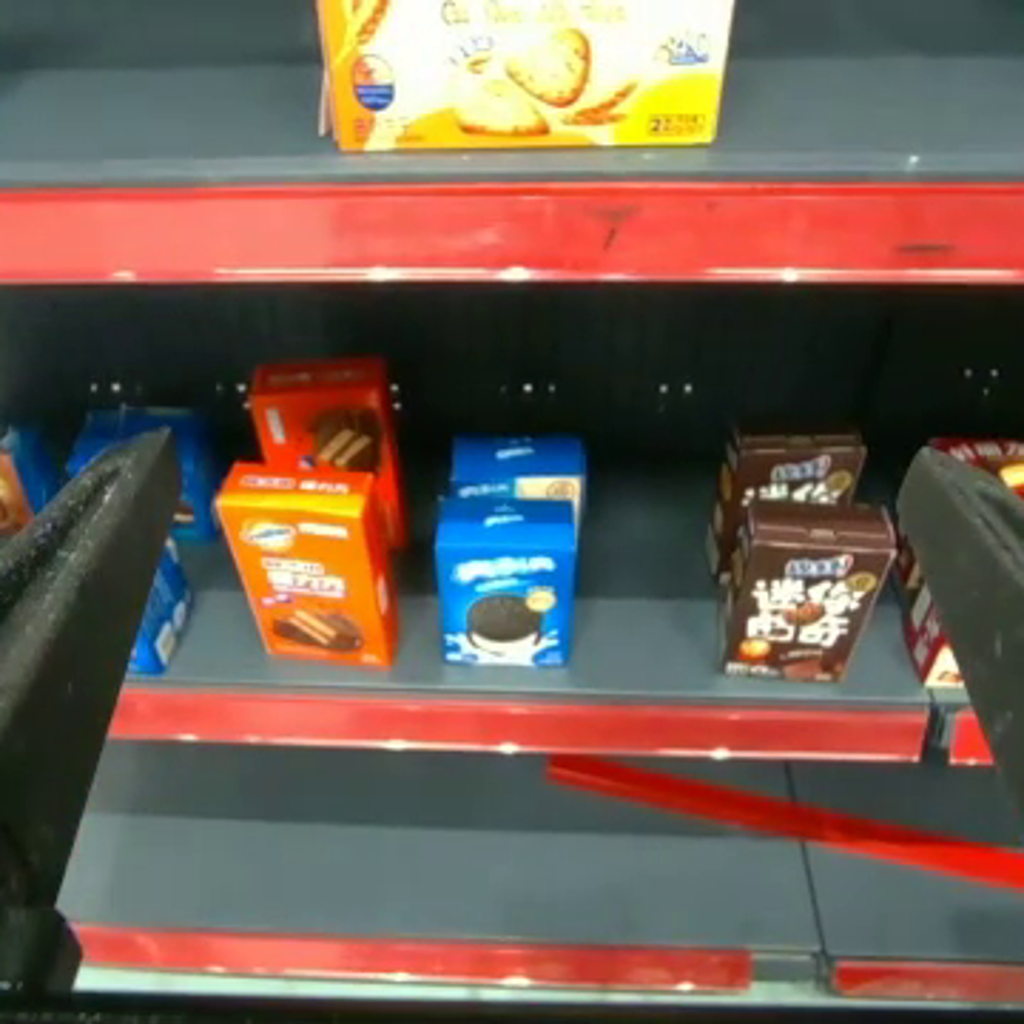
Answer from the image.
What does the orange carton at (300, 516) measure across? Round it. Approximately 11 centimetres
